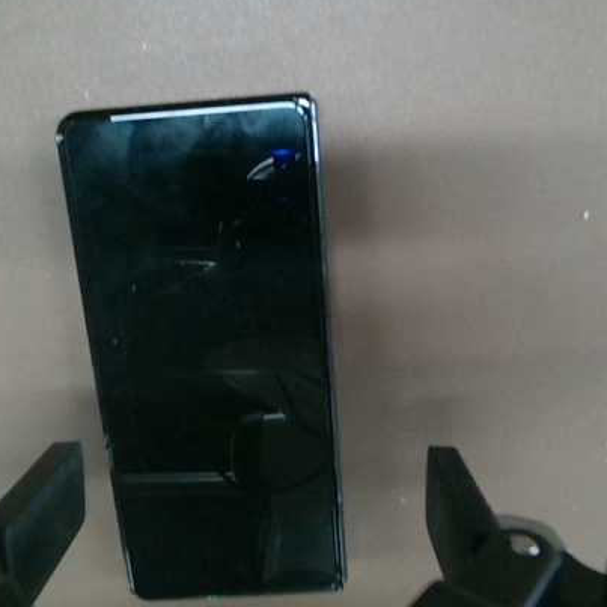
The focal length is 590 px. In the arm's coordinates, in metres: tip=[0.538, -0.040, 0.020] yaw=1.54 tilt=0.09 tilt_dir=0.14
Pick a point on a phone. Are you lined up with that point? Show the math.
Phone: pixel (208, 338)
Where the gripper would land: (261, 449)
Offset right in the picture ≈ -0.013 m
Offset up in the picture ≈ 0.035 m
Picture right, in the arm's axes = (cos(yaw), sin(yaw)) = (cos(1.54), sin(1.54)) = (0.031, 1.000)
Picture up, in the arm's axes = (-sin(yaw), cos(yaw)) = (-1.000, 0.031)
Move = offset right × picture right + offset up × picture up = -0.013 × (0.031, 1.000) + 0.035 × (-1.000, 0.031) = (-0.035, -0.012) m
New position = tip + move = (0.538, -0.040) + (-0.035, -0.012) = (0.503, -0.052) m
Distance to move = √((-0.035)² + (-0.012)²) = 0.037 m
Lined up (within 0.02 m)? 0.037 ≥ 0.02, so no
